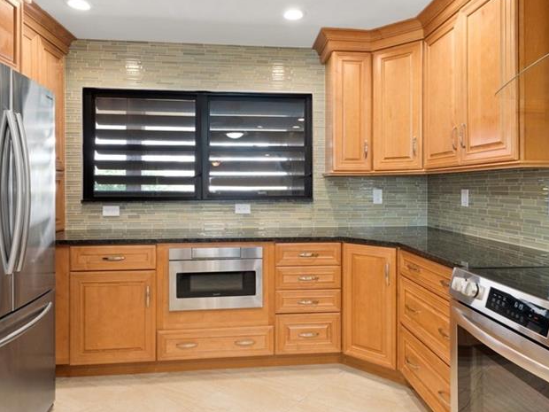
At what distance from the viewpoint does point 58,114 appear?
3081 millimetres

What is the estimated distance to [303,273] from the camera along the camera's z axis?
9.76 feet

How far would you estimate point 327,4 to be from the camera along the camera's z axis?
101 inches

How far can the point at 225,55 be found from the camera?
133 inches

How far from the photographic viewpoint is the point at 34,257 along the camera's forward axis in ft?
6.98

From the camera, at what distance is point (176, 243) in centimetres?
288

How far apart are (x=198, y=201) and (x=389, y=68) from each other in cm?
179

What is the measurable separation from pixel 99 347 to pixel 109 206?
106cm

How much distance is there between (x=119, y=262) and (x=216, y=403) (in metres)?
1.09

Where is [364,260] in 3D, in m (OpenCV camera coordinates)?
(0.61, 0.36, 2.86)

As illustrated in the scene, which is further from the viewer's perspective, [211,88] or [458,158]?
[211,88]

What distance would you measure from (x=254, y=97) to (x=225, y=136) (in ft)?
1.32

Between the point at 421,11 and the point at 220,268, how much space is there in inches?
86.1

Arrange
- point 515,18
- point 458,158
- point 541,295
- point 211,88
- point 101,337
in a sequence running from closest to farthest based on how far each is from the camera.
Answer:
point 541,295 → point 515,18 → point 458,158 → point 101,337 → point 211,88

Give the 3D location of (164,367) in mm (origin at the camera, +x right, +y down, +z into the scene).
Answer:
(-762, 1108, 2973)

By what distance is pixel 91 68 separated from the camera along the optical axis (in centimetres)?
326

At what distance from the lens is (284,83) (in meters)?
3.44

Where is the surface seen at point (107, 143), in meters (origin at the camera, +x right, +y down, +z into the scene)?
(-1.33, -0.50, 3.33)

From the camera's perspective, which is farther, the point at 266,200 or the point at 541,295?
the point at 266,200

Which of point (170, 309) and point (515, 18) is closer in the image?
point (515, 18)

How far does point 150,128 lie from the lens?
336cm

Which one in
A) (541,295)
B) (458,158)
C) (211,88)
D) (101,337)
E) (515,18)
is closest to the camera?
(541,295)

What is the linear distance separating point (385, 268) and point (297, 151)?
1.26 meters
